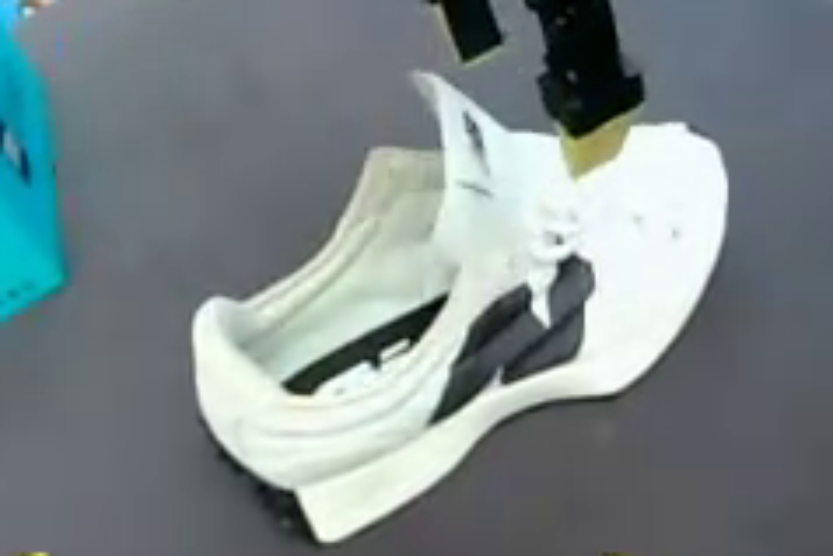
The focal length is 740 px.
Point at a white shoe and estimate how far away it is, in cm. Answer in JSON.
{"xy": [488, 288], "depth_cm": 28.7}
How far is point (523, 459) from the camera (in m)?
0.33
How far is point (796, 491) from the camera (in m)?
0.27
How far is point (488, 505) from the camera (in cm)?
32.3
